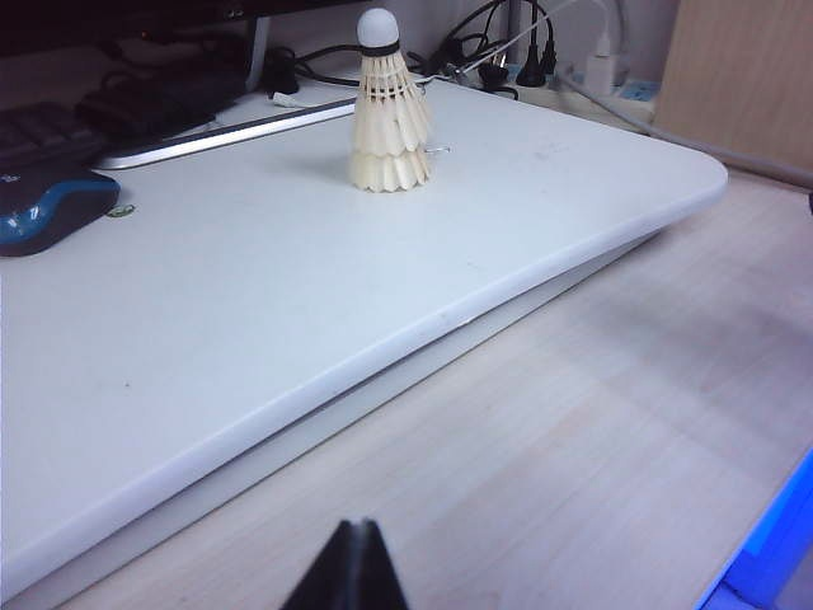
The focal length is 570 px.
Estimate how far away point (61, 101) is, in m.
0.520
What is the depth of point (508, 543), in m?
0.251
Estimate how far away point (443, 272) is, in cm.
32.3
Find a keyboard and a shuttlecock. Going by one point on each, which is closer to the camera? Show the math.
Keyboard: pixel (38, 132), depth ≈ 43.5 cm
Shuttlecock: pixel (390, 130), depth ≈ 39.2 cm
Comparison: 39.2 < 43.5
Closer: shuttlecock
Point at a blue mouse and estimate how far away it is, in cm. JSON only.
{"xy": [48, 200], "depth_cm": 34.2}
